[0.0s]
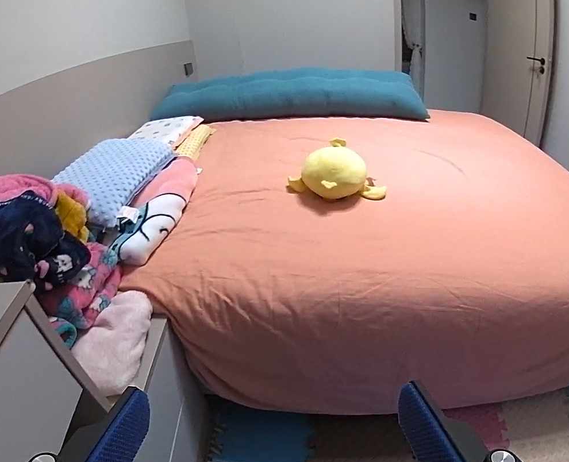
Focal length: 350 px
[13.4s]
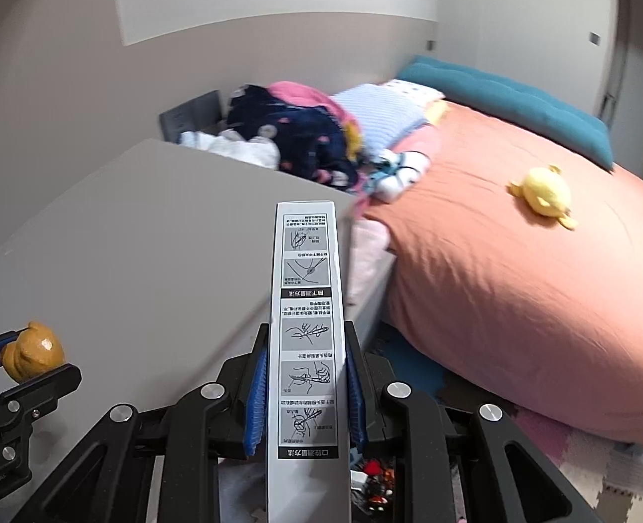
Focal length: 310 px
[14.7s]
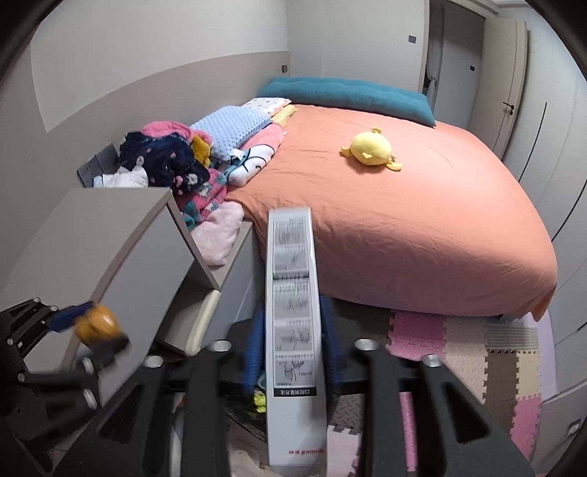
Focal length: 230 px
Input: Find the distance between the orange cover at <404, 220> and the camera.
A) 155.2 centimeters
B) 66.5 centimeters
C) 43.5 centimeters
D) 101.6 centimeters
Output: B)
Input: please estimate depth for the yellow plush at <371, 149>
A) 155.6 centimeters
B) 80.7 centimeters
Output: B)
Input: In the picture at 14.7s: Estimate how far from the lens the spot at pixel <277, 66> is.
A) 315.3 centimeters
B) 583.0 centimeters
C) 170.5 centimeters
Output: C)
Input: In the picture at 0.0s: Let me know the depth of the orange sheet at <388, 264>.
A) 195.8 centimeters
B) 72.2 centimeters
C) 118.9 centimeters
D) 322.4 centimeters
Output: B)
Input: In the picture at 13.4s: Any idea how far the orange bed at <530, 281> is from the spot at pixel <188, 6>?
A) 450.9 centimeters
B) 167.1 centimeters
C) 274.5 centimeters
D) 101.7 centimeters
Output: D)
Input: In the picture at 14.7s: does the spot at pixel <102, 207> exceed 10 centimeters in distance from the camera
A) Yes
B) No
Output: A)
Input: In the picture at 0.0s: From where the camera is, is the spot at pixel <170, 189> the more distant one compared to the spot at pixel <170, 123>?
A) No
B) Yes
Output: A)
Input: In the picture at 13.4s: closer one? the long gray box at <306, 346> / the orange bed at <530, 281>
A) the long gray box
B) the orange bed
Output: A)
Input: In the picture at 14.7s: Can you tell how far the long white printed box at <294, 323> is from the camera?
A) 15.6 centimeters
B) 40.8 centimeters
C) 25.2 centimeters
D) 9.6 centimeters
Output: D)
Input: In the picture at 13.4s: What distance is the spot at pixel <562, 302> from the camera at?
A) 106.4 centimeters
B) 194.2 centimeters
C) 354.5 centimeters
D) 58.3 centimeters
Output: D)
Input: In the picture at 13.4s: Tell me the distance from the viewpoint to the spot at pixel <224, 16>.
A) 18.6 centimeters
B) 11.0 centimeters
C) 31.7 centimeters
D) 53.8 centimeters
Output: D)
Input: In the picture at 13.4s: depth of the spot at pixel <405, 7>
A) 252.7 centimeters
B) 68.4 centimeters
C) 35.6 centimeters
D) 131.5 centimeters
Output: D)
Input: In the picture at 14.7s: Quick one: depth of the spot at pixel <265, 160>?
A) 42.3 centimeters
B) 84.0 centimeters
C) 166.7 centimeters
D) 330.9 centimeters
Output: B)
